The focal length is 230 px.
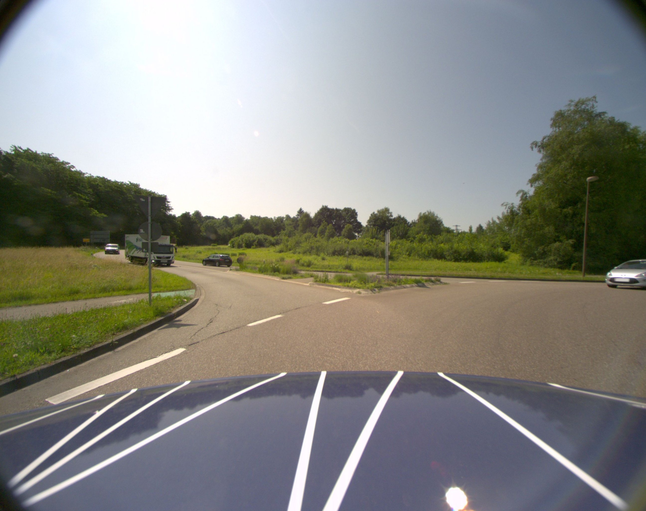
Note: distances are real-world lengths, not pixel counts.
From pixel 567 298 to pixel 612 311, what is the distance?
246cm

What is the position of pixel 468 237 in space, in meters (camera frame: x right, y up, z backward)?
(27.39, 3.84, -43.18)

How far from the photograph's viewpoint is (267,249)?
5376 centimetres

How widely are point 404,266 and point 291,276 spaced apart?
661 inches

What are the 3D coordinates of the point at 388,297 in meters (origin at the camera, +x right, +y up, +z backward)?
(2.65, -1.62, -9.37)

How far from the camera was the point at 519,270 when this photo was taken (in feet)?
79.1

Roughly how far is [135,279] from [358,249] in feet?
93.8

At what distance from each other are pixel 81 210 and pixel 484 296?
81.7m

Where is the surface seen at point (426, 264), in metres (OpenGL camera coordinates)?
(13.64, -0.82, -30.21)

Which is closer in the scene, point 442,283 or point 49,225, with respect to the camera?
point 442,283

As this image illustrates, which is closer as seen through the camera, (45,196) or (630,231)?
(630,231)

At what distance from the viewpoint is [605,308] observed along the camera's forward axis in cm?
690

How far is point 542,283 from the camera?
1463cm

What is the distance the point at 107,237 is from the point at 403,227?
69382mm

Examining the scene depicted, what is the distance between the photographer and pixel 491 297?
29.4ft

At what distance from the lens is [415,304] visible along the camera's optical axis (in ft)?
26.1

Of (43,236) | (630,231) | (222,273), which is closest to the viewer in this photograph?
(222,273)

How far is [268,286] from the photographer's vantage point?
1271 cm

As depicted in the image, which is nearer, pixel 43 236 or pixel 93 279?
pixel 93 279

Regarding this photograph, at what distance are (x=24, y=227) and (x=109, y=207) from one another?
19999 millimetres

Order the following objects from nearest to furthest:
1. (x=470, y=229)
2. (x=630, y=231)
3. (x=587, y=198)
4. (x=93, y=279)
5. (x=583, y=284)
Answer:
1. (x=93, y=279)
2. (x=583, y=284)
3. (x=587, y=198)
4. (x=630, y=231)
5. (x=470, y=229)

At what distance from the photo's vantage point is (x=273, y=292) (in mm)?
10771

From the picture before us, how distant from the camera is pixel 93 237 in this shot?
5413cm
